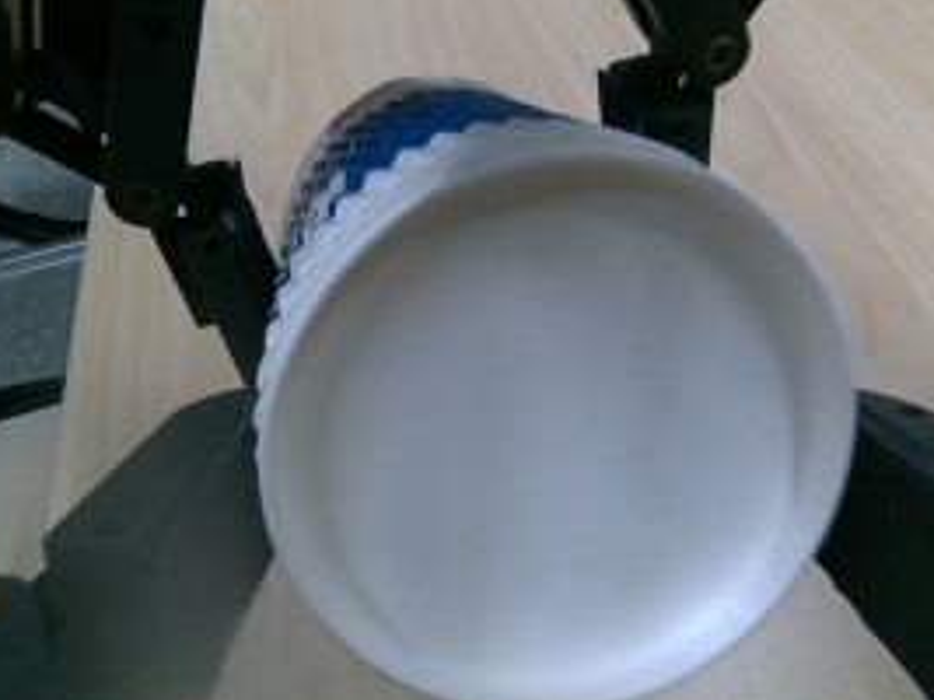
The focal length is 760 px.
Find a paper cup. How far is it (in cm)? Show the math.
Location: (557, 383)
Opposite edges: (270, 331), (829, 513)
Span in pixels = sqrt((829 - 270)^2 + (513 - 331)^2) = 588 px
Real span ≈ 5.4 cm
Distance from the camera = focal length * real span / span in pixels = 760 * 5.4 / 588 = 7.0 cm
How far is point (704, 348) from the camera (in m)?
0.067
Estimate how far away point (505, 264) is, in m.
0.063
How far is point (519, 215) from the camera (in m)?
0.061
